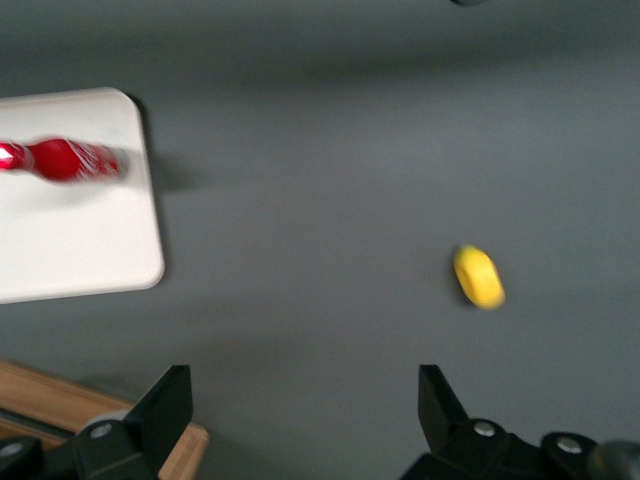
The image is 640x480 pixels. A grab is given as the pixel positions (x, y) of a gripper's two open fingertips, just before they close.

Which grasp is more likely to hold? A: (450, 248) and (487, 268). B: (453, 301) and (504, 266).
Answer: B

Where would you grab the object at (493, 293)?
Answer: [[448, 284], [502, 268]]

